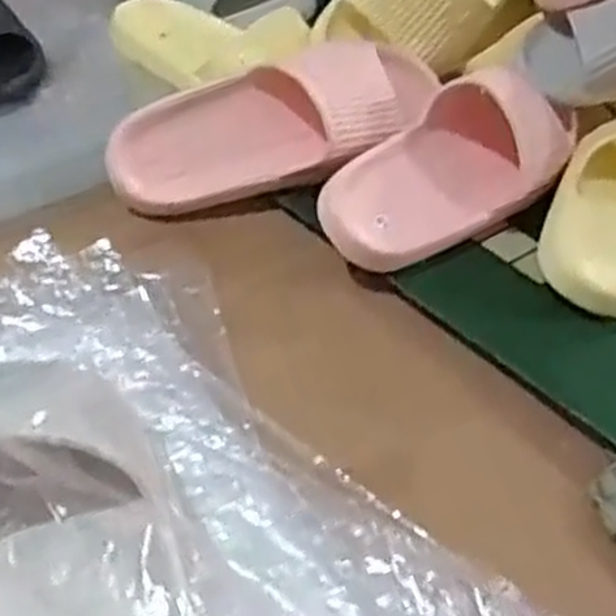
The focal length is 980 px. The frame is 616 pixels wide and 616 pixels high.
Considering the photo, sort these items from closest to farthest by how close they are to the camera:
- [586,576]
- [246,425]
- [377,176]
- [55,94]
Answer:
[586,576] < [246,425] < [377,176] < [55,94]

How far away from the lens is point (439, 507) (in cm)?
54.6

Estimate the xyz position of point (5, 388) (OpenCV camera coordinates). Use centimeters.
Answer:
(-17.0, 4.6, 56.6)

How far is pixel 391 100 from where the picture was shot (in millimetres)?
756

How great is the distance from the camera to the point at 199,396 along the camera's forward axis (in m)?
0.593

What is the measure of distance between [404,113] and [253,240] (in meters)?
0.153

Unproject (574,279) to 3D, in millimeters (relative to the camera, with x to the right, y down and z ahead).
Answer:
(188, -20, 676)

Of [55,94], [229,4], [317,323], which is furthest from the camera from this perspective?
[229,4]

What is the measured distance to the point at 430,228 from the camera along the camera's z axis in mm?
701

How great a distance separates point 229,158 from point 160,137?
5.4 centimetres

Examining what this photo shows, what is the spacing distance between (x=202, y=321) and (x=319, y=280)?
8.8cm

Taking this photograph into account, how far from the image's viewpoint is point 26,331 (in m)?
0.621

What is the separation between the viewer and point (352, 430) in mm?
580

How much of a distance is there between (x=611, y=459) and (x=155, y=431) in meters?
0.272

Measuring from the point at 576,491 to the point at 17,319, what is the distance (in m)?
0.360

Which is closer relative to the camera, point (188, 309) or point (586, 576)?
point (586, 576)

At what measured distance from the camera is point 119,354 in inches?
23.98

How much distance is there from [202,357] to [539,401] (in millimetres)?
217

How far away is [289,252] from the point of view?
28.07 inches

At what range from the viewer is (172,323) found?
2.088 ft

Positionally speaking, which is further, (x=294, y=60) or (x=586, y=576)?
(x=294, y=60)

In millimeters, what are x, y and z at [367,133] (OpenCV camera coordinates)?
(45, -131, 733)
